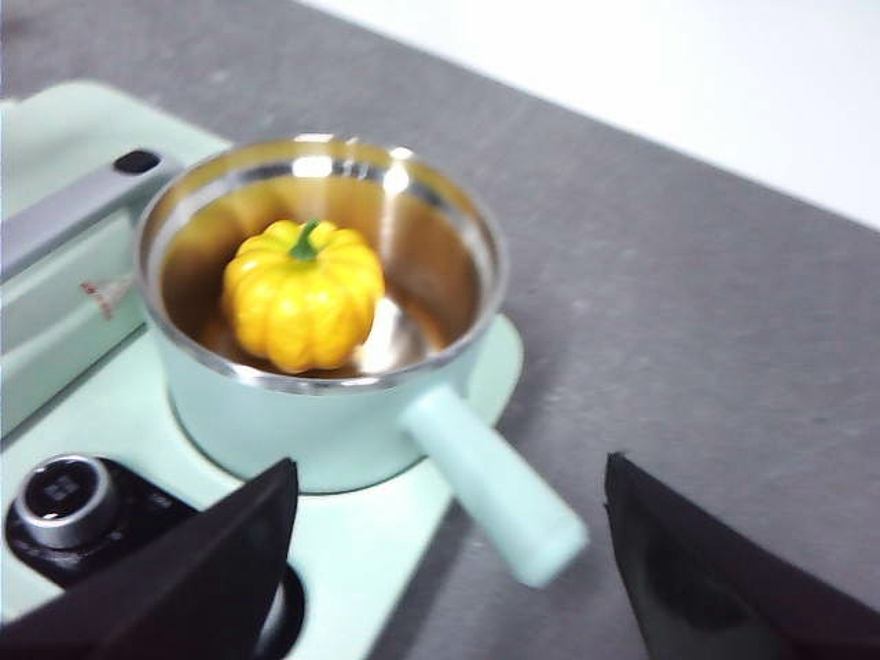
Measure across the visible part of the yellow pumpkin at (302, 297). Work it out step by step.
Physical size ~ 8.0 cm
Endpoints: (222, 297), (382, 297)
Apparent size = 382 - 222 = 160 px
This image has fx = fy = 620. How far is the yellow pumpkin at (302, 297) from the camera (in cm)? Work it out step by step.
Depth = focal length * physical size / apparent size = 620 * 8.0 / 160 = 31.0 cm
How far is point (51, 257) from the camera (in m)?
0.287
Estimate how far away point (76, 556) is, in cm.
24.8
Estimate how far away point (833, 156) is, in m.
0.603
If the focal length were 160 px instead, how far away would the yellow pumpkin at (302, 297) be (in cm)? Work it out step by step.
Depth = focal length * physical size / apparent size = 160 * 8.0 / 160 = 8.0 cm
